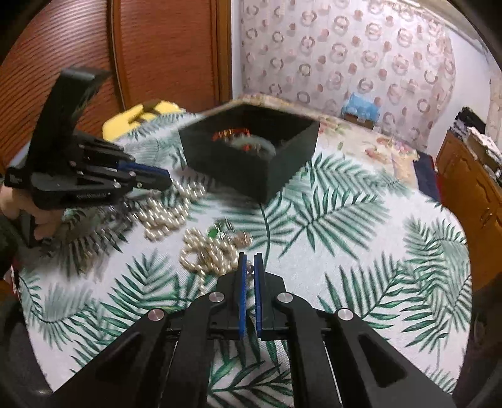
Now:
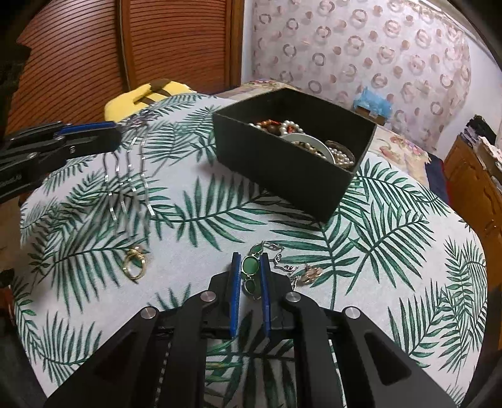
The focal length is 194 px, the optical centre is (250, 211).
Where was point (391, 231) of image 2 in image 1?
[333, 209]
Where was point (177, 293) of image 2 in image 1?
[147, 256]
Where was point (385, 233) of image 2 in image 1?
[326, 211]
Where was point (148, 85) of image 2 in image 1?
[141, 106]
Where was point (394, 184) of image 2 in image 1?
[345, 172]
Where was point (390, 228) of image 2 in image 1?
[333, 207]
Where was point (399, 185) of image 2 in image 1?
[352, 172]
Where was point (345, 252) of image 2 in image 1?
[281, 226]
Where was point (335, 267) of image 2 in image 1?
[269, 237]
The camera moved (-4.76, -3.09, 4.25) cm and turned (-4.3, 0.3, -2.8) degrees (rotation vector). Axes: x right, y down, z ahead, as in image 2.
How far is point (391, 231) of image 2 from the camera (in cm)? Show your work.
In image 1: (333, 209)
Lens distortion: too large to triangulate
Estimated depth ≈ 15.0 cm
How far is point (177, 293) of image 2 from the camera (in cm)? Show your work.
In image 1: (147, 256)
Lens distortion: too large to triangulate
Estimated depth ≈ 11.5 cm
